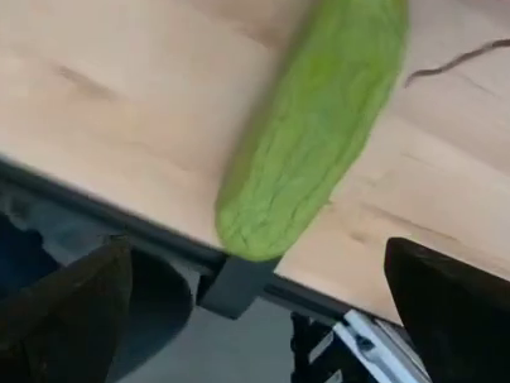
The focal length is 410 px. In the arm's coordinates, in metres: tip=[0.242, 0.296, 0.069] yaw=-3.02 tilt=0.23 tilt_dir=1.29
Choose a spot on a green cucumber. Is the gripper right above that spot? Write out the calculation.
Green cucumber: at (325, 97)
Where the gripper would land: (268, 138)
Offset right in the picture ≈ 0.020 m
Offset up in the picture ≈ 0.018 m
Picture right, in the arm's axes = (cos(yaw), sin(yaw)) = (cos(-3.02), sin(-3.02)) = (-0.993, -0.121)
Picture up, in the arm's axes = (-sin(yaw), cos(yaw)) = (0.121, -0.993)
Move = offset right * picture right + offset up * picture up = 0.020 * (-0.993, -0.121) + 0.018 * (0.121, -0.993) = (-0.018, -0.020) m
Target = tip + move = (0.242, 0.296) + (-0.018, -0.020) = (0.224, 0.276) m
Length of the move = sqrt((-0.018)^2 + (-0.020)^2) = 0.027 m
Lined up (within 0.02 m)? 0.027 >= 0.02, so no
